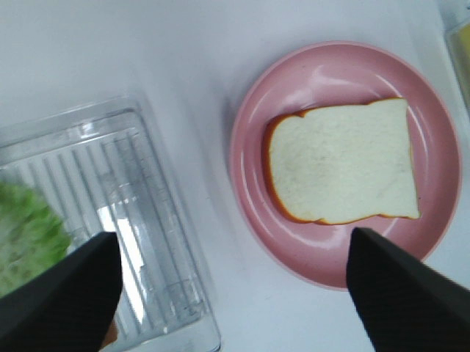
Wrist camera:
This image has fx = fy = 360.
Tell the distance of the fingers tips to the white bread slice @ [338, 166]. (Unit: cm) It's 20.7 cm.
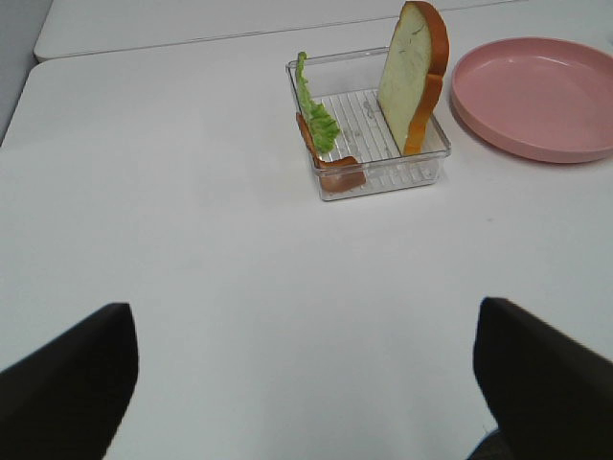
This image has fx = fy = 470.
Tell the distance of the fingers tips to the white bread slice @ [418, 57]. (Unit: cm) It's 39.5 cm.
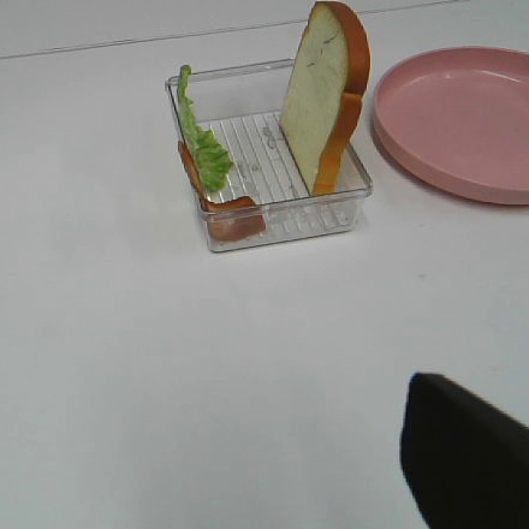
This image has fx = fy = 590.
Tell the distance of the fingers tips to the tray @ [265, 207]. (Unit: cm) It's 33.7 cm.
